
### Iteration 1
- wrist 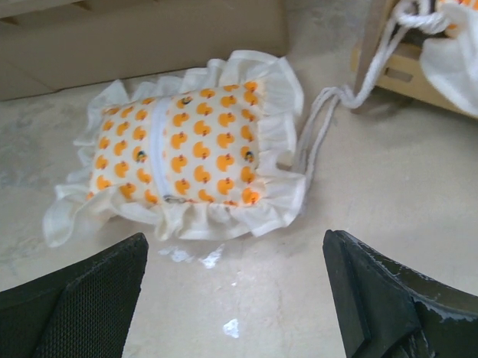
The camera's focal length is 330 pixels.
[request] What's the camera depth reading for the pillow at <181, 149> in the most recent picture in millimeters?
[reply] 308mm.
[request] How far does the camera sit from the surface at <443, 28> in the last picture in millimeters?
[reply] 196mm.

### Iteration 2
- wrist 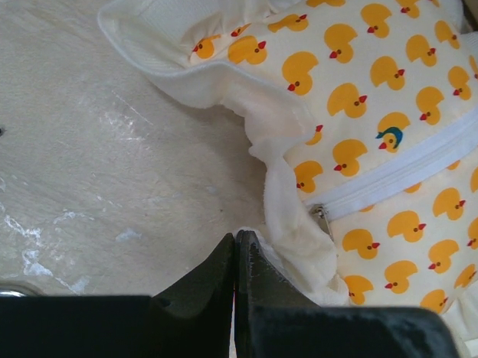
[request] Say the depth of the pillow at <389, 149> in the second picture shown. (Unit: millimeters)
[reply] 138mm.

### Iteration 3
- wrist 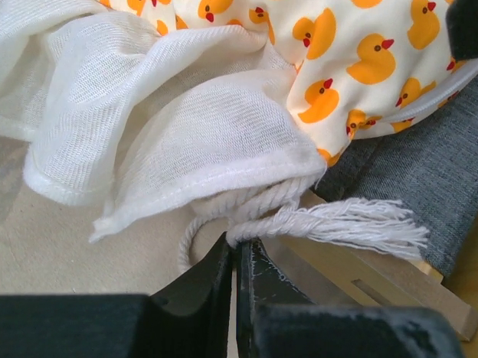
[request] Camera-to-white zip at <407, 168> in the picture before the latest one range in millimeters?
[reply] 138mm.

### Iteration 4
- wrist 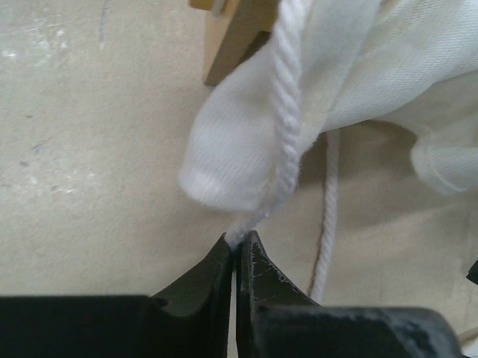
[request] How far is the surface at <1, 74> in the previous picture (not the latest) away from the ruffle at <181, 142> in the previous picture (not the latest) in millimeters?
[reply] 76mm.
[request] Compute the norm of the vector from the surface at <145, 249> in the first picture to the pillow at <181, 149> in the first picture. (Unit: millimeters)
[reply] 178mm.
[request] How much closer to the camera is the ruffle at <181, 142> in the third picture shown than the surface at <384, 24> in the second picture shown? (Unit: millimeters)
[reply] 30mm.
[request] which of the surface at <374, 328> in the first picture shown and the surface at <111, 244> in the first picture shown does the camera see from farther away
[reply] The surface at <111, 244> in the first picture shown.
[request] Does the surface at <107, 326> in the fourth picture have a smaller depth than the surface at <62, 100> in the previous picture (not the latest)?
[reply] Yes.
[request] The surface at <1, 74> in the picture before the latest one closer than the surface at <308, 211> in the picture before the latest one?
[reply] No.
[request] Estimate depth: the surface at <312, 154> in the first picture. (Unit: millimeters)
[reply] 336mm.
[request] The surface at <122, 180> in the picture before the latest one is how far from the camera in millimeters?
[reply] 117mm.
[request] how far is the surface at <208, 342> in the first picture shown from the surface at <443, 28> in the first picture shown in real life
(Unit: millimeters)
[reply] 324mm.
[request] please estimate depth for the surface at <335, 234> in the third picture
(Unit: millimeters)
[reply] 101mm.
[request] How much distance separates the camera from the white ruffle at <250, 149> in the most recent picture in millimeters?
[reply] 93mm.
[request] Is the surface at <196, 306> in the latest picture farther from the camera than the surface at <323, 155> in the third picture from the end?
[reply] No.
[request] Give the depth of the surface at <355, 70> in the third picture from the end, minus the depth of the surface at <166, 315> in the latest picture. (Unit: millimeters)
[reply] 96mm.
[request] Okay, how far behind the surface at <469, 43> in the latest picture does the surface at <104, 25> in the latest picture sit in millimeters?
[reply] 72mm.
